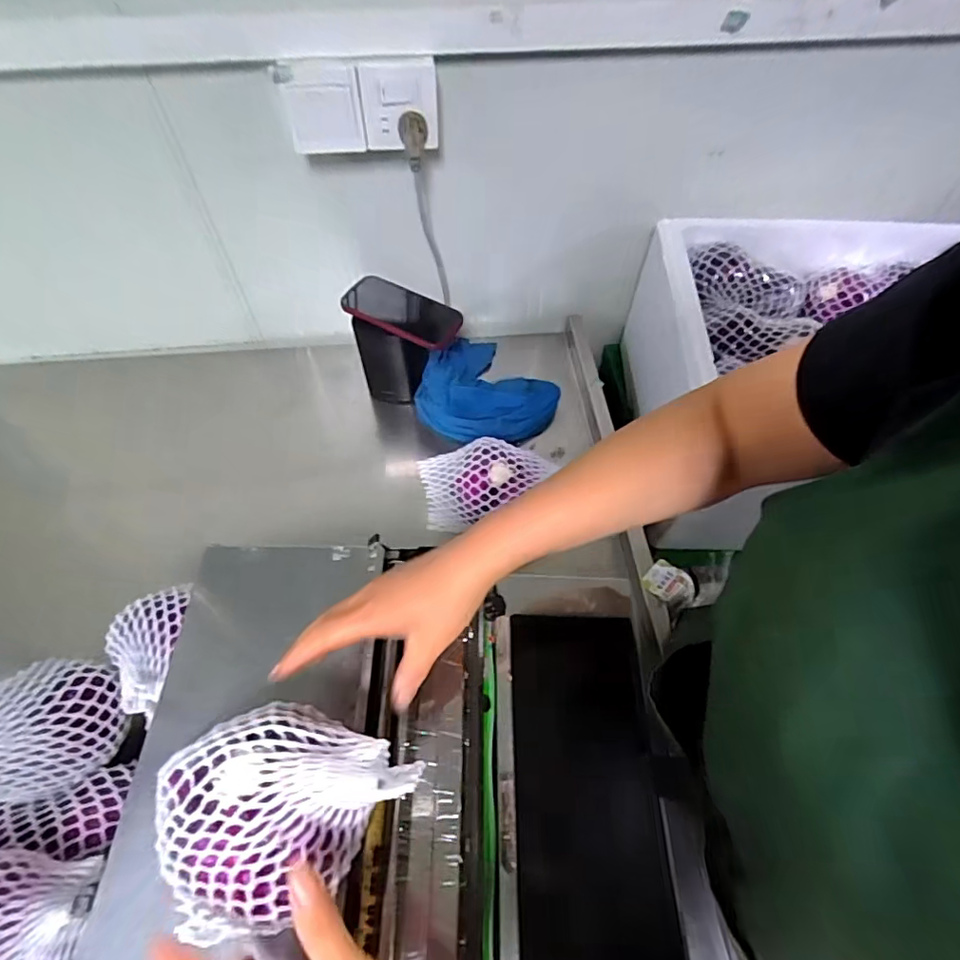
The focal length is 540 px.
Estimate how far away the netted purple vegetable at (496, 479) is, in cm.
70.3
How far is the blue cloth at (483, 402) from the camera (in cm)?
85.9
